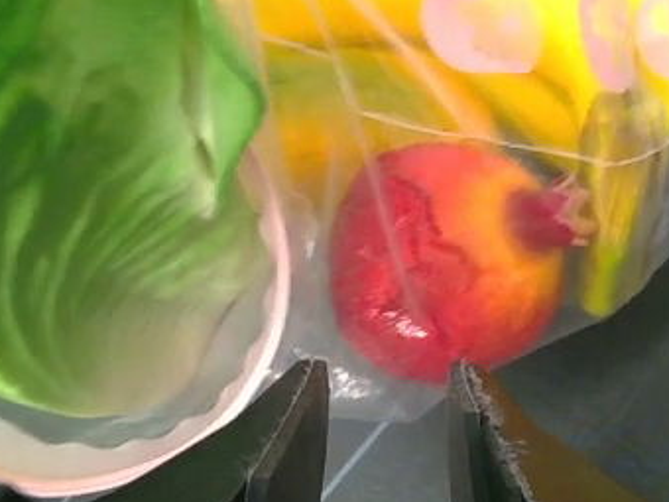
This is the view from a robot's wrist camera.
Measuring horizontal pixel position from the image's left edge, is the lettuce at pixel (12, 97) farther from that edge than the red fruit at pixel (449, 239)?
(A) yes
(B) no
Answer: B
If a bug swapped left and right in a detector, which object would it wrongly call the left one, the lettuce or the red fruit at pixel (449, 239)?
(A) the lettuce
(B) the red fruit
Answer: B
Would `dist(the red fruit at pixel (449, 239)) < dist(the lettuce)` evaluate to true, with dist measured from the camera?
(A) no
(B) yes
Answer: A
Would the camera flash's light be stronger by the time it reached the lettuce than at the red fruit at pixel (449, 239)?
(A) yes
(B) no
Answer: A
